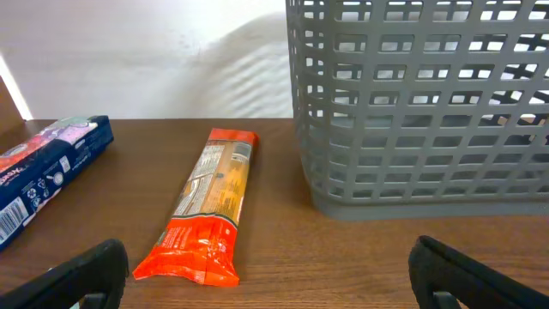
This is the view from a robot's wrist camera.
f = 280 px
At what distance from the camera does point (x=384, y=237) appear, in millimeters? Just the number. 323
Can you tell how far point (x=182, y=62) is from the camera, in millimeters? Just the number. 564
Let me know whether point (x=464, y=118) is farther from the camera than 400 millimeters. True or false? False.
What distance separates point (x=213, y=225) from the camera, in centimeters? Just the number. 28.7
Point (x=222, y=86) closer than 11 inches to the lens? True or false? False.
